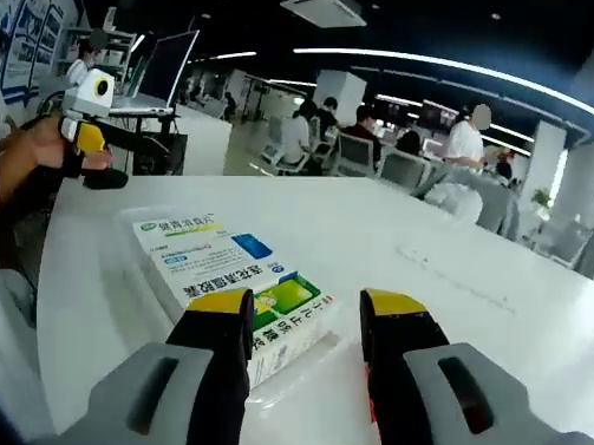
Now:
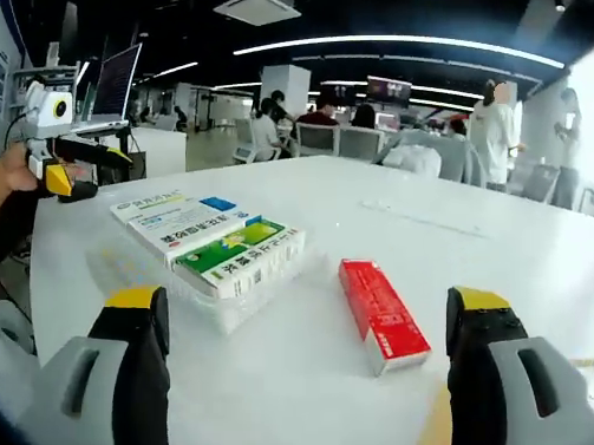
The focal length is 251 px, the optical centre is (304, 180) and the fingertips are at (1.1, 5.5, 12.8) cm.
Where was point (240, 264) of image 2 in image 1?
[267, 340]
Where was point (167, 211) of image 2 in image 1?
[195, 247]
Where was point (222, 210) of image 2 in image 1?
[256, 258]
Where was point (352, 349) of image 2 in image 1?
[358, 430]
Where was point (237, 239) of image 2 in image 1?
[269, 301]
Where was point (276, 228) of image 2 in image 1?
[312, 292]
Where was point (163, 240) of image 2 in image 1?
[186, 291]
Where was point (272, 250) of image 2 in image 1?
[303, 324]
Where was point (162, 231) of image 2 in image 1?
[186, 278]
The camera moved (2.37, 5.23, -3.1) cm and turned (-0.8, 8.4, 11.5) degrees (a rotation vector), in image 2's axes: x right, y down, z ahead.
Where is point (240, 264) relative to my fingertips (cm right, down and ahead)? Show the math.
In image 1: (267, 340)
Lens distortion: too large to triangulate
Depth ~ 18.0 cm
Right of the camera ~ -4.9 cm
Down from the camera ~ 6.5 cm
Offset = (right, down, depth) - fingertips = (-4.9, 6.5, 18.0) - (1.1, 5.5, 12.8) = (-6.0, 1.0, 5.2) cm
Between the fingers? no
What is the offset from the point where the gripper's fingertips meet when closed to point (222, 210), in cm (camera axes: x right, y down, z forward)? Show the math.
In image 1: (256, 258)
Lens distortion: small
With the camera's turn undone = (256, 258) rotated by (0.8, -8.4, -11.5) degrees = (234, 269)
Shift in y = 269 - 210 = 59 px
Pixels from centre = 269 - 180 = 89 px
Depth = (focal length * move down - pixels from centre * move ahead) / shift = (251 * 5.23 - 89 * (-3.1)) / 59 = (1312.73 - (-275.9)) / 59 = 1588.63 / 59 = 26.9 cm
Right of the camera ~ -9.1 cm
Down from the camera ~ 3.4 cm
Offset = (right, down, depth) - fingertips = (-9.1, 3.4, 26.9) - (1.1, 5.5, 12.8) = (-10.2, -2.1, 14.1) cm
Between the fingers? no
